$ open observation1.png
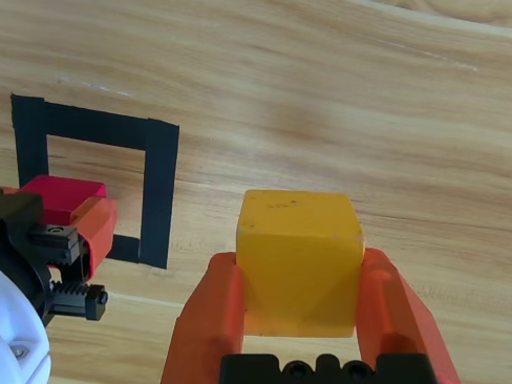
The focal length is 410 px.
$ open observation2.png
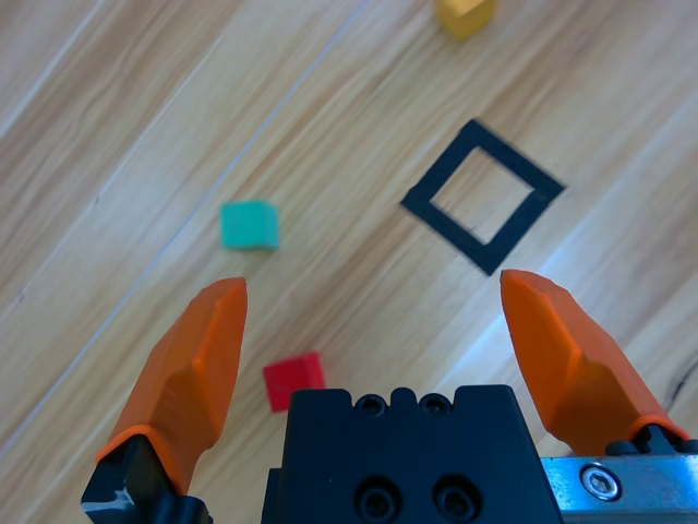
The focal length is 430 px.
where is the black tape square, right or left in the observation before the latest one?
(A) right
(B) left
(B)
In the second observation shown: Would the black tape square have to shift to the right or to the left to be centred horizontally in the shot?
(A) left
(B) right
(A)
